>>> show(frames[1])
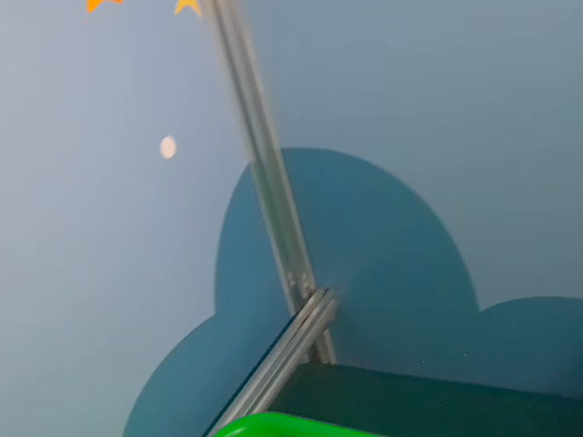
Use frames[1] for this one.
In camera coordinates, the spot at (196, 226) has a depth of 77.8 centimeters.
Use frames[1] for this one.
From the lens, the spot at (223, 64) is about 81.8 centimeters away.
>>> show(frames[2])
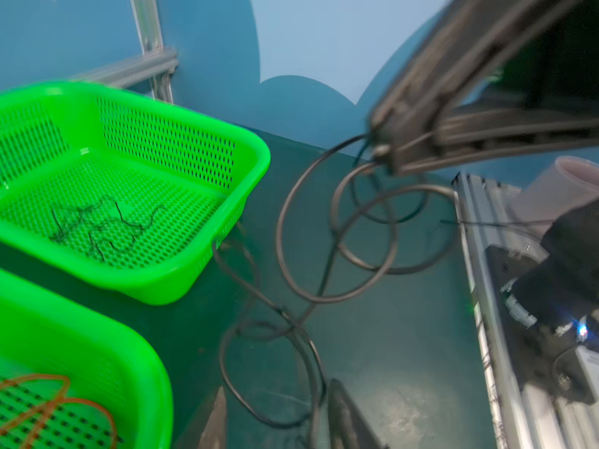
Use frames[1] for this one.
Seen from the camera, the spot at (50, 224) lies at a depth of 58.9 centimeters.
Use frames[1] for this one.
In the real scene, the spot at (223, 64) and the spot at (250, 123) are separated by 8.5 centimeters, point to point.
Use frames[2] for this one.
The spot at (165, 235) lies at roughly 31.4 centimeters from the camera.
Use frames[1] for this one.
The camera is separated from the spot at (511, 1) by 66.4 centimeters.
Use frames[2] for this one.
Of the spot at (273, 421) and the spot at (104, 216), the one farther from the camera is the spot at (104, 216).
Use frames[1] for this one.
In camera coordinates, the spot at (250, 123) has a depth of 84.6 centimeters.
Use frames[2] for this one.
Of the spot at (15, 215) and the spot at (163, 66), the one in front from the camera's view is the spot at (15, 215).
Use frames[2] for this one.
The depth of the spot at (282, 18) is 49.6 centimeters.
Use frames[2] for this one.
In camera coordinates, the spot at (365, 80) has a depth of 52.3 centimeters.
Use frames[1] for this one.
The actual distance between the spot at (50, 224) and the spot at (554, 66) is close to 54.6 centimeters.
